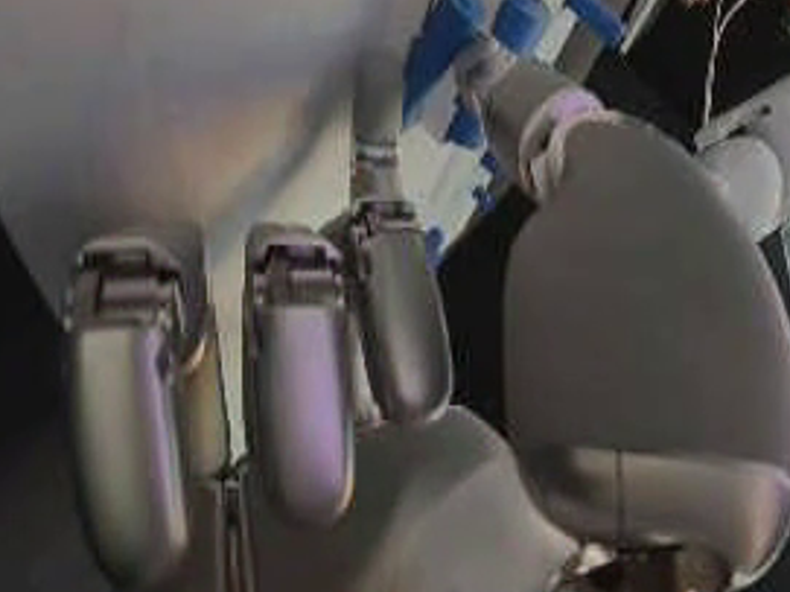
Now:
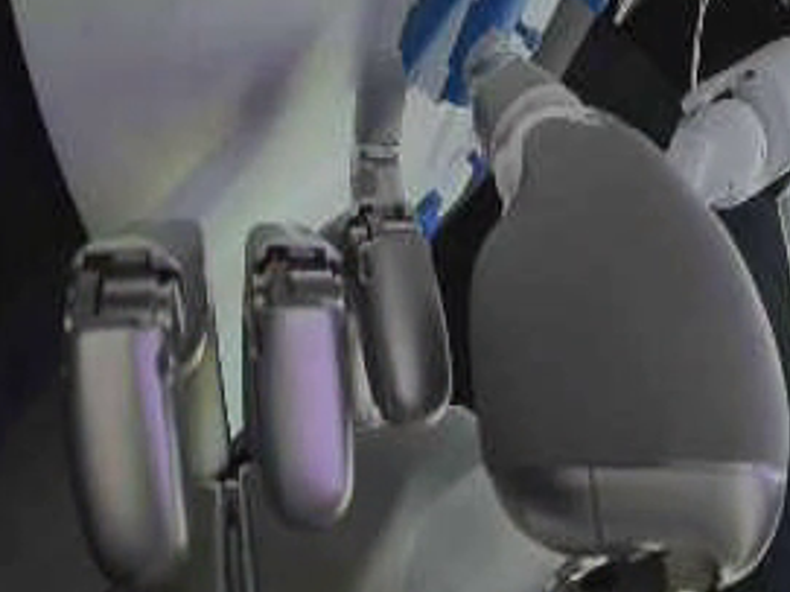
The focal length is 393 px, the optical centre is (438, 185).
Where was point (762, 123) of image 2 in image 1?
[778, 160]
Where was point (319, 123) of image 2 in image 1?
[311, 161]
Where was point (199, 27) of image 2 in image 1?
[170, 58]
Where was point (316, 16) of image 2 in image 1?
[307, 46]
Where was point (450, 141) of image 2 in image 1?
[454, 179]
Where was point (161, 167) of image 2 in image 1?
[132, 209]
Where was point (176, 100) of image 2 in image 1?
[146, 138]
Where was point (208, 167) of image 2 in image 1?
[185, 209]
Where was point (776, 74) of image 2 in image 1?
out of view
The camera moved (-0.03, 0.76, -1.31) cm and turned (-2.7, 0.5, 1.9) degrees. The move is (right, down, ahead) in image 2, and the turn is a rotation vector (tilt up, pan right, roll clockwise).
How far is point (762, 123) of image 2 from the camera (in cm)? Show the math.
Match in image 1: (778, 160)
Lens distortion: too large to triangulate
Depth ≈ 31.7 cm
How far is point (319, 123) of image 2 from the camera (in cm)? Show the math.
Match in image 1: (311, 161)
Lens distortion: too large to triangulate
Depth ≈ 14.8 cm
